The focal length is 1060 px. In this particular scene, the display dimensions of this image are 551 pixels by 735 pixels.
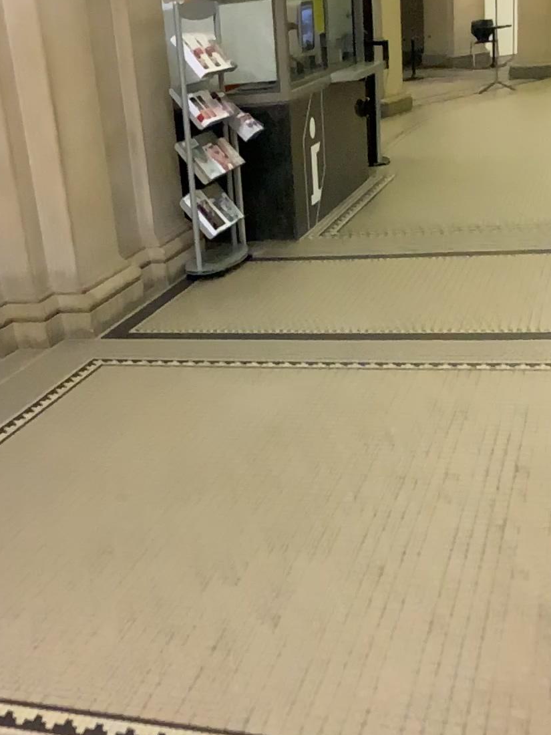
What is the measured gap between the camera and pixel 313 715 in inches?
95.6

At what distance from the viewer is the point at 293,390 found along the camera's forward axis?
4526 millimetres

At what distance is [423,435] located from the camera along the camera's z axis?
3962 mm

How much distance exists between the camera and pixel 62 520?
11.4 ft

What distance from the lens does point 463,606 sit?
2826 millimetres

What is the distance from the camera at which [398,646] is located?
267 cm

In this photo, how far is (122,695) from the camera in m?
2.55

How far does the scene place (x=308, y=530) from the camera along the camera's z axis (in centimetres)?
331

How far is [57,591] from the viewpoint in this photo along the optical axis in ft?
10.0
